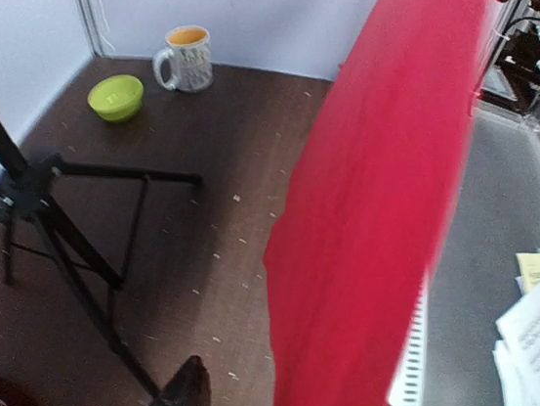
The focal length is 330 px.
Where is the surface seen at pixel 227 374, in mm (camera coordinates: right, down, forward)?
(-54, 217, 377)

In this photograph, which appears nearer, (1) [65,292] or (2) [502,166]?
(1) [65,292]

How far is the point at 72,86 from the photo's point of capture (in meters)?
0.689

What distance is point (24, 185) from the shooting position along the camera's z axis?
8.10 inches

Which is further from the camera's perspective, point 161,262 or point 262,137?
point 262,137

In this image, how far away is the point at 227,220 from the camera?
0.503 meters

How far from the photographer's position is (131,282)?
0.436m

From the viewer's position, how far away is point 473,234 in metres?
0.504

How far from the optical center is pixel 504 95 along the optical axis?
767 millimetres

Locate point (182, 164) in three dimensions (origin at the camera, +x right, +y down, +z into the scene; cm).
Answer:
(-15.4, -6.7, 55.9)

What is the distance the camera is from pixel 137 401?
0.345m

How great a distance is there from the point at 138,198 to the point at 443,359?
0.535 m

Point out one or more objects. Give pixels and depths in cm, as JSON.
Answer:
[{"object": "bowl", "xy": [115, 97], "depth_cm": 63.0}, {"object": "mug", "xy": [186, 58], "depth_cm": 59.4}]

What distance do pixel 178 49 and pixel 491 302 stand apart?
720 millimetres

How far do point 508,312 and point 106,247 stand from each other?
25.75 inches

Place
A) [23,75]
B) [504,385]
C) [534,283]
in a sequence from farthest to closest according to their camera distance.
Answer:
[23,75] > [534,283] > [504,385]

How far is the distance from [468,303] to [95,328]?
0.555 meters

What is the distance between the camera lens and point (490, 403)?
1.127ft
